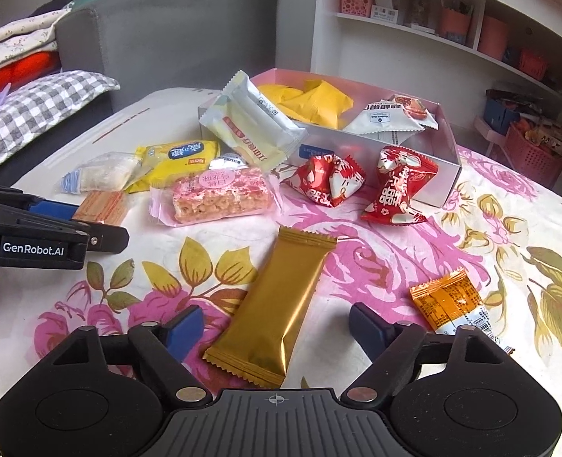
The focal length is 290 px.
- What distance separates the pale wafer pack at (x=250, y=128) from the camera, in cm? No need to be exact.
- 24 cm
- Which of these is closer to the viewer: pixel (x=449, y=231) or the gold bar at (x=275, y=307)?
- The gold bar at (x=275, y=307)
- Pixel (x=471, y=61) nearer to the lens than the red candy packs at (x=341, y=182)? Write 1 for yes and 0 for no.
- 0
- Give me the range from the camera to pixel (x=263, y=62). Use cm. No need to be exact.
- 96 cm
- distance camera pixel (x=61, y=90)
Use cm. No need to be exact.
- 33 cm
- Say the depth of pixel (x=265, y=91). Use cm. No need to be exact.
- 31 cm
- How much distance separates the camera from the pink box at (x=447, y=152), in cm? No need to be exact.
- 25 cm
- Pixel (x=313, y=275) is how far from the camera, in cm? No need to be exact.
- 17 cm
